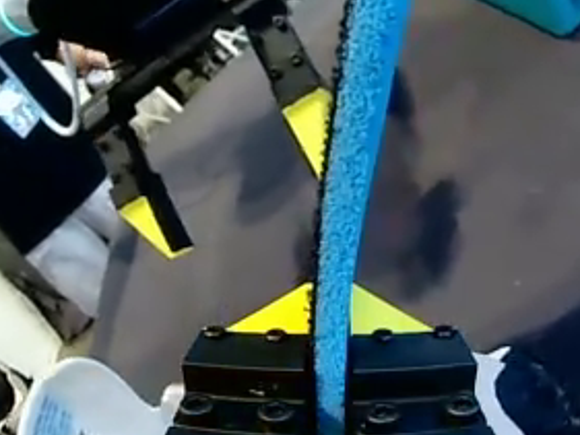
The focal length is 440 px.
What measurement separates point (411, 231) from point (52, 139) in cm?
93.7

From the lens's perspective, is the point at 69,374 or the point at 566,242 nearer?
the point at 69,374

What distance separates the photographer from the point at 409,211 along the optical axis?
0.952 feet

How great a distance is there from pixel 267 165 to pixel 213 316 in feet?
0.576

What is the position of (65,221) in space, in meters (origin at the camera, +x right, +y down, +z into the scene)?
(-0.561, 0.034, 0.989)

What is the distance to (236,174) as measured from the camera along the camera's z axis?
512 mm

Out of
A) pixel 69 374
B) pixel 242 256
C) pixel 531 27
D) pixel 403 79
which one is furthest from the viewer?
pixel 242 256

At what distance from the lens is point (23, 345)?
100.21 inches

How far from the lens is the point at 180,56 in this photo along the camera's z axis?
0.691ft

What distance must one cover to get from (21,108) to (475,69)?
3.183 ft

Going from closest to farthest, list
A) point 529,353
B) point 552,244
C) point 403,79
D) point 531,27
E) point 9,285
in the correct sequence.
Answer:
point 529,353, point 552,244, point 531,27, point 403,79, point 9,285

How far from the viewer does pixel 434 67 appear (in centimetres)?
35.3

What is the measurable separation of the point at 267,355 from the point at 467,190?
8.76 inches

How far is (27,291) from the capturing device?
9.032 ft

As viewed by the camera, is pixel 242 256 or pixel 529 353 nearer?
pixel 529 353

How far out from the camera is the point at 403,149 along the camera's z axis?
32.9 cm

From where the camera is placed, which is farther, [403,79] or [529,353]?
[403,79]

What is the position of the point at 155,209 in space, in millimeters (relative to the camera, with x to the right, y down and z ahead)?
(-69, -2, 217)

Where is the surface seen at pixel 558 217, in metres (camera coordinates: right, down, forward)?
(0.144, 0.006, 0.205)

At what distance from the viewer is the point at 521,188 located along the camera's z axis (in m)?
0.232

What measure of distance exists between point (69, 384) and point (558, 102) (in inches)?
12.18

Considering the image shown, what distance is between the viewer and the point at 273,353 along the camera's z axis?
0.255 feet

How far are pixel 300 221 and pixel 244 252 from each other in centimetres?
6.9
